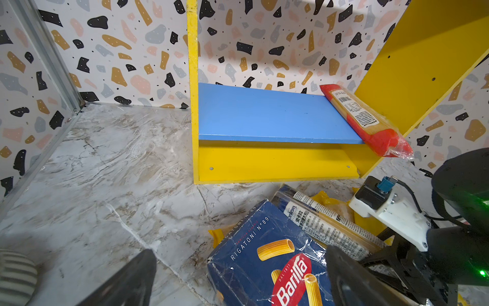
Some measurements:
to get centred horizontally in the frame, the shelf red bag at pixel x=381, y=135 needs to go left.
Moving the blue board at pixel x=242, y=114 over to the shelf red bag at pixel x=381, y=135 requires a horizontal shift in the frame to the right.
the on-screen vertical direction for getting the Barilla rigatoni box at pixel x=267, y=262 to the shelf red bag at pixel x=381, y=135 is up
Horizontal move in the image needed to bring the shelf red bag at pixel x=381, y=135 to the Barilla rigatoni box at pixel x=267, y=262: left.
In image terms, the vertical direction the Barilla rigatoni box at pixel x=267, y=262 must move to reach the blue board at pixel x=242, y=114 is up.
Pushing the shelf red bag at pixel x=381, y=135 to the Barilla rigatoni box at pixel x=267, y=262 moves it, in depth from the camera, closer
